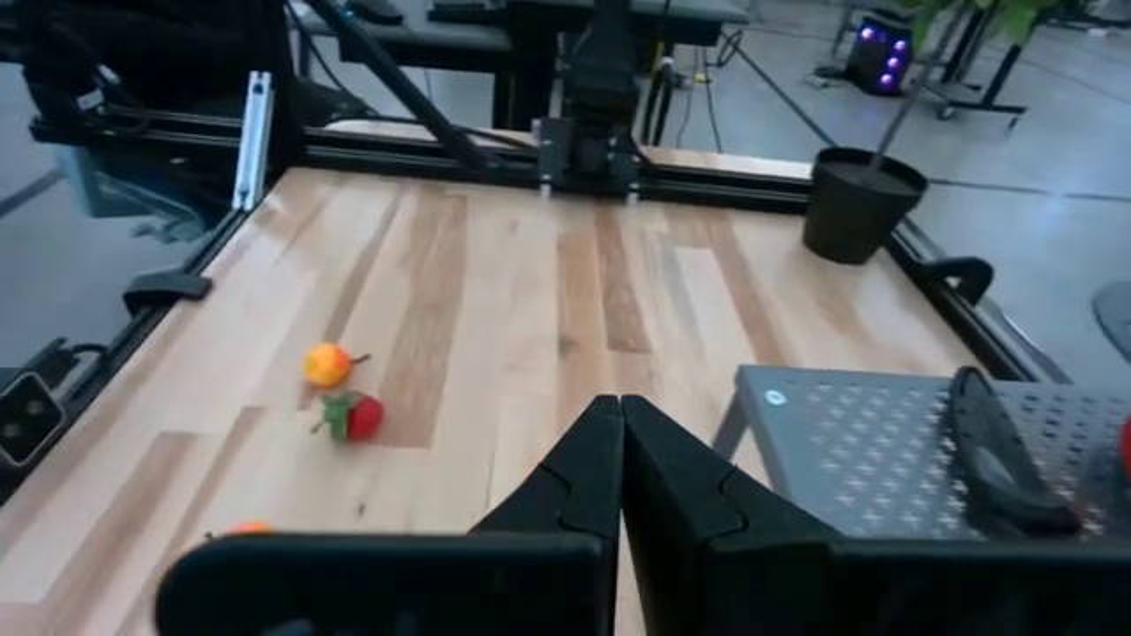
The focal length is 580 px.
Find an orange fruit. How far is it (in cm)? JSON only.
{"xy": [327, 363], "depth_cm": 41.2}
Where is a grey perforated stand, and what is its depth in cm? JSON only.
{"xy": [857, 451], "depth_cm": 25.1}
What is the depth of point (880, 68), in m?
4.421
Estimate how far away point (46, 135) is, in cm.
65.5
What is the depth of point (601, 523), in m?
0.061
